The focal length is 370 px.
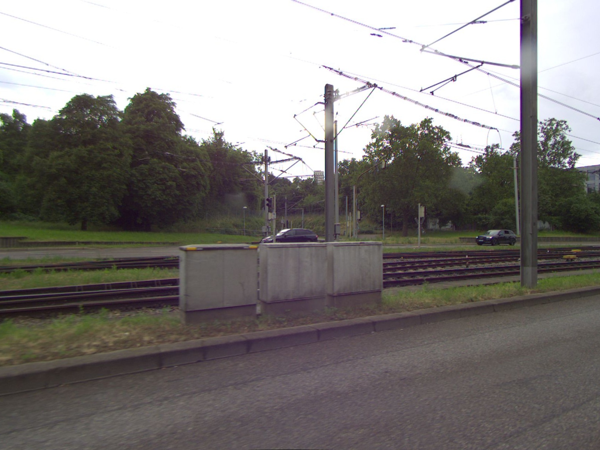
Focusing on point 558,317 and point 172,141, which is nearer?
point 558,317

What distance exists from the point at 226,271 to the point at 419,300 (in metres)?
3.62

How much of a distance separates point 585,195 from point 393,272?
73412 mm

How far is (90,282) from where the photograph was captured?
346 inches

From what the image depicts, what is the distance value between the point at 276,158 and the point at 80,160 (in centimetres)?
1640

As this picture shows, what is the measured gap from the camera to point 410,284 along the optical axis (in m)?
9.30

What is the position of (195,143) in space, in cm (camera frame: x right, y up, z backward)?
(-1186, 883, -4164)

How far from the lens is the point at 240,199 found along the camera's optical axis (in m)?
62.7

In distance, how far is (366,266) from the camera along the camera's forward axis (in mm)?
6672

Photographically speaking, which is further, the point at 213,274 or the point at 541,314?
the point at 541,314

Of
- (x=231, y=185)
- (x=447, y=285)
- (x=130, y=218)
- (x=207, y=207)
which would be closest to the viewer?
(x=447, y=285)

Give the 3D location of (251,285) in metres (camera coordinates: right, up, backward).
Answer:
(-0.72, -0.87, -5.49)

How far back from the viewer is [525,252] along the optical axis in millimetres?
9268

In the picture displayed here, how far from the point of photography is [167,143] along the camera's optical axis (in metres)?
37.0

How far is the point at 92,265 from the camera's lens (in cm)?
1338

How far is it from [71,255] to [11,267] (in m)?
4.03

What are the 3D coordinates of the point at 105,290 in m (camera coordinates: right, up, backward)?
(-4.22, -1.35, -7.89)

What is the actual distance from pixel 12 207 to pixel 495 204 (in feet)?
204

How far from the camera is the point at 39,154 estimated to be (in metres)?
31.1

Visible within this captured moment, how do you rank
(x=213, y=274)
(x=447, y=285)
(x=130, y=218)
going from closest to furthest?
1. (x=213, y=274)
2. (x=447, y=285)
3. (x=130, y=218)

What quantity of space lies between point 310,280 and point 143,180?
32.7m

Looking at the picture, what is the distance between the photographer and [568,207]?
56.8 m
